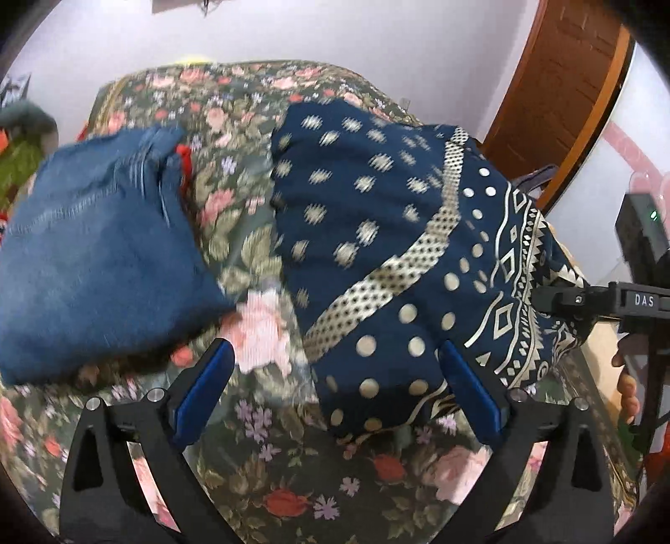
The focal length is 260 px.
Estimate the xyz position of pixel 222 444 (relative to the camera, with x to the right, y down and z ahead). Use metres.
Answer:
(-0.068, 0.105, 0.117)

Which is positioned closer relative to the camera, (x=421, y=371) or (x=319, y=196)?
(x=421, y=371)

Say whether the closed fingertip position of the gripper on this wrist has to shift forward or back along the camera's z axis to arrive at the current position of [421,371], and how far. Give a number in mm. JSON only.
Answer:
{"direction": "back", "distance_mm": 28}

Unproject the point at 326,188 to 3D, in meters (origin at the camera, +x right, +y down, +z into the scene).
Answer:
(-0.005, -0.044, 0.133)

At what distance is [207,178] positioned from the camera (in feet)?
0.844

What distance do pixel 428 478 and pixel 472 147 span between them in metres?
0.246

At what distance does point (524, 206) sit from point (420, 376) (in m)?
0.160

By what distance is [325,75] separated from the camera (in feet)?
1.373

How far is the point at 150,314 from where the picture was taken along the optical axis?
113mm

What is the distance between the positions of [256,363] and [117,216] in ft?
0.455

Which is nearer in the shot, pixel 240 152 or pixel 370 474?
pixel 370 474

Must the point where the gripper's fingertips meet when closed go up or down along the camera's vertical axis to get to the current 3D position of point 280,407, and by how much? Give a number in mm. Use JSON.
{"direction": "down", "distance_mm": 48}

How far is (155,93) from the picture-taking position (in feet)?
0.952

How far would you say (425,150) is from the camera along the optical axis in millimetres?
166

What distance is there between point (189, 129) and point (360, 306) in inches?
15.98

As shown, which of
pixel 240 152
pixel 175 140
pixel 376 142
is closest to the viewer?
pixel 376 142

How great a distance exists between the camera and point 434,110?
1.456 metres

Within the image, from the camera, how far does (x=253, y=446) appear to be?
0.118 m

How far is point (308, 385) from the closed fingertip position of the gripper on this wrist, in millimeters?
43

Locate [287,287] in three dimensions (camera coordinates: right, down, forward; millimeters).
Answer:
(-33, 12, 176)

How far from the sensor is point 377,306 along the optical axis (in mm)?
115

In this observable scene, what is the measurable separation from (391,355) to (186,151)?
31.8 centimetres

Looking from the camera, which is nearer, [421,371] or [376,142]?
[421,371]

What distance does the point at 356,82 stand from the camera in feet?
1.436

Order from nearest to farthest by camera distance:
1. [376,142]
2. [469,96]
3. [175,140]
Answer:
[376,142] < [175,140] < [469,96]

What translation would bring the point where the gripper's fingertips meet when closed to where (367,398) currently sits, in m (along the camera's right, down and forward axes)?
(0.015, 0.023, -0.026)

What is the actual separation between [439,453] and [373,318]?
0.096 m
